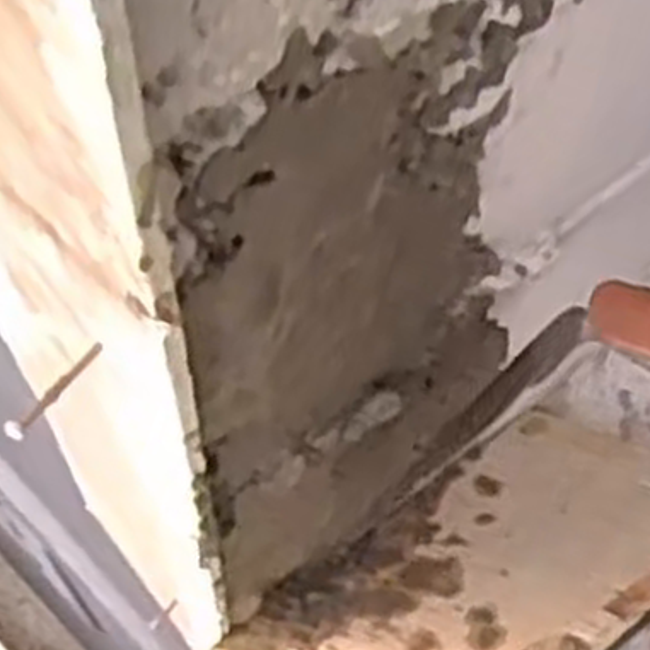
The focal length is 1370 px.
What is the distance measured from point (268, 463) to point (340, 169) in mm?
196

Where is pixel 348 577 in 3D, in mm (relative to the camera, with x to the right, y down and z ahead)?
(14, 147, 792)

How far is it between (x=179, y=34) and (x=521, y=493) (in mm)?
588

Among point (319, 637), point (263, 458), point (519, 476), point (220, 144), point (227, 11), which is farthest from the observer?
point (519, 476)

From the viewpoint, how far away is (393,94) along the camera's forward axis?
1.218 feet

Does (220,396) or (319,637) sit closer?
(220,396)

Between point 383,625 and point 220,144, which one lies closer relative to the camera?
point 220,144

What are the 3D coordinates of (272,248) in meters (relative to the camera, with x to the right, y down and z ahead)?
(-0.015, -0.022, 0.404)

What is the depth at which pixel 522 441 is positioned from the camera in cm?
89.0

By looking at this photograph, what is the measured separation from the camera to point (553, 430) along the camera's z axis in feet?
2.98

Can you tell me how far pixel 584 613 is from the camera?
0.75 m

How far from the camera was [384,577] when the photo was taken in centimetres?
79.0

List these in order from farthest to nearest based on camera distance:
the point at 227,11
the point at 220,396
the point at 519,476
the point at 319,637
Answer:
the point at 519,476, the point at 319,637, the point at 220,396, the point at 227,11

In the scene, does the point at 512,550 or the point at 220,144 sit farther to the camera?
the point at 512,550

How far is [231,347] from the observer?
449 mm

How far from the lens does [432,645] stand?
2.405ft

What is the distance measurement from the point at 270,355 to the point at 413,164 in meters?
0.09

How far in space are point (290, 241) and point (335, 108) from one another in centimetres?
5.5

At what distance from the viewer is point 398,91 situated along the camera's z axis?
37.0 cm

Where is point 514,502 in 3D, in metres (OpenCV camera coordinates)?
(0.117, 0.109, 0.840)

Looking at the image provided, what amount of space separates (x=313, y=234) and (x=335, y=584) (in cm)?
42.1

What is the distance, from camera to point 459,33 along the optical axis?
0.37 m

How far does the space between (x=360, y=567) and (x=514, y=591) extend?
0.304 feet
